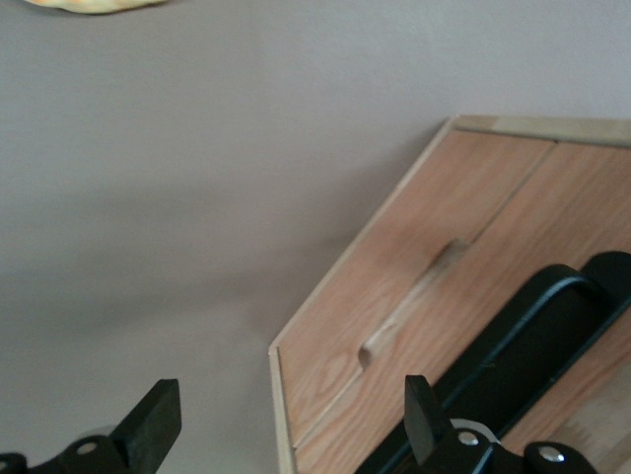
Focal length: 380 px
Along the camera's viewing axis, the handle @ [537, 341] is 180mm out.
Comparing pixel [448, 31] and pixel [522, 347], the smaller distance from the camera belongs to pixel [522, 347].
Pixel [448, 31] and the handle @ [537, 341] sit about 293mm from each other.
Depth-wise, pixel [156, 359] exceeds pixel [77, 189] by 73mm.
